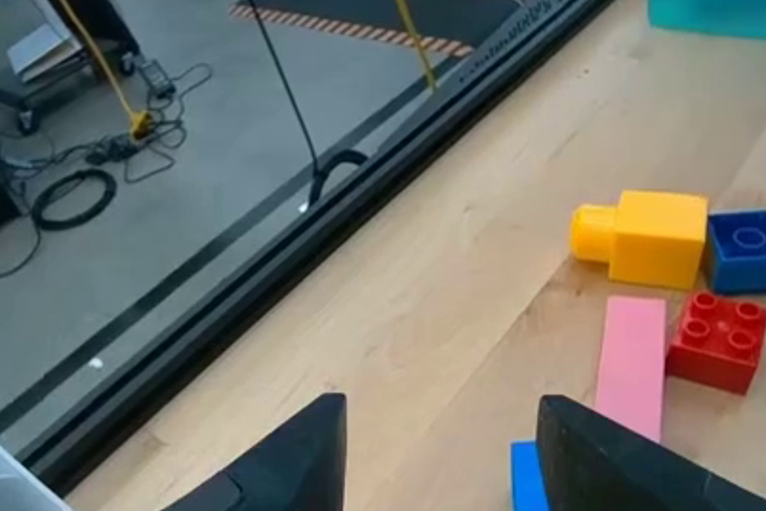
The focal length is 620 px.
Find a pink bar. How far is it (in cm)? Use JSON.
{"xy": [635, 325], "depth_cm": 25.6}
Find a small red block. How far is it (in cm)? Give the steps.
Position in the image: (715, 346)
Endpoints: (705, 385), (728, 300)
Size in the image = √((728 − 705)² + (385 − 300)²) = 88 px
True size ≈ 3.6 cm
Depth = focal length × true size / size in the image = 620 × 3.6 / 88 = 25.4 cm
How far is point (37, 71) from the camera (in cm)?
256.1
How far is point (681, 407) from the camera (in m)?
0.244
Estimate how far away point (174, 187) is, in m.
2.015
